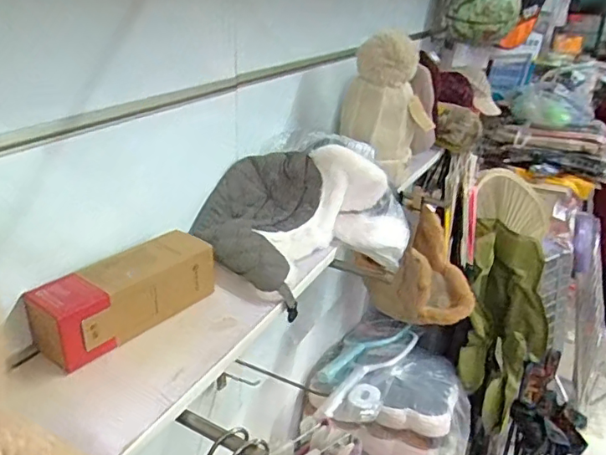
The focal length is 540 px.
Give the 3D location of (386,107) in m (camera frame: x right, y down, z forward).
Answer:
(0.167, -0.241, 1.087)

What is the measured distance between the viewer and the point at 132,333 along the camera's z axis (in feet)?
2.149

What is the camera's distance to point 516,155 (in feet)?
6.187

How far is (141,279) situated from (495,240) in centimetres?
118.8

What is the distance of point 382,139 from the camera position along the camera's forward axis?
3.791 feet

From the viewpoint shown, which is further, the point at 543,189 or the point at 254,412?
the point at 543,189

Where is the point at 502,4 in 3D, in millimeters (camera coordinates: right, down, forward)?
(622, -695, 1685)

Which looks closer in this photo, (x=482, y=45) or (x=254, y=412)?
(x=254, y=412)

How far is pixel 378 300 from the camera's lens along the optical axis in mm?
1204

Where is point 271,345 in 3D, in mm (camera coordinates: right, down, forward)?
(-96, 361, 1661)

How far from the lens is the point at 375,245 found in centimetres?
88.3

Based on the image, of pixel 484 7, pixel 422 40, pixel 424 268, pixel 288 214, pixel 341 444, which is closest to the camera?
pixel 341 444

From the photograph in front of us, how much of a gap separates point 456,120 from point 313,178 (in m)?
0.651

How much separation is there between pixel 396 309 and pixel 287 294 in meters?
0.519

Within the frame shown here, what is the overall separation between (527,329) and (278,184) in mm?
1176

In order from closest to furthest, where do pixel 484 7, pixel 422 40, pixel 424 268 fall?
pixel 424 268, pixel 484 7, pixel 422 40

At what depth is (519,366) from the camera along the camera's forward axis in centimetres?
164.7

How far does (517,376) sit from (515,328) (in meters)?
0.157

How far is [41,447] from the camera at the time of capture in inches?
16.48

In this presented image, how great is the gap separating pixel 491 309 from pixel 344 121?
864 mm

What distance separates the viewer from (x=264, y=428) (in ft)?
4.638

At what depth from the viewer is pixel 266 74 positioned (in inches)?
42.24

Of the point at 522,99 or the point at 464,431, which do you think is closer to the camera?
the point at 464,431
